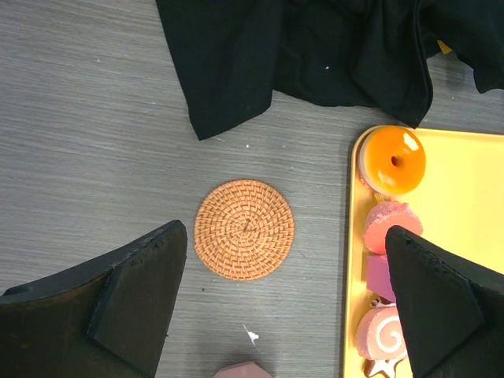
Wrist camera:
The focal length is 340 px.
Q: Which horizontal direction in the frame leads the yellow tray located at (476, 205) to the woven coaster located at (244, 229)?
A: left
Q: Which horizontal direction does the yellow tray located at (476, 205) take toward the orange donut located at (393, 160) in this image, right or left?
A: left
Q: Taking the pink swirl roll located at (379, 335) as the starting point, is the woven coaster located at (244, 229) up or down in the frame?
A: up
Q: Which direction on screen, down or up, brings the orange donut located at (393, 160) to the woven coaster located at (244, 229)?
A: down
Q: With the pink swirl roll located at (379, 335) as the goal, is the required motion of the woven coaster located at (244, 229) to the left or to the right in the image?
A: right
Q: The woven coaster located at (244, 229) wider than 20 centimeters?
A: nope
Q: In the image, to move the pink swirl roll located at (379, 335) to the yellow tray located at (476, 205), is the direction down or up?
A: up
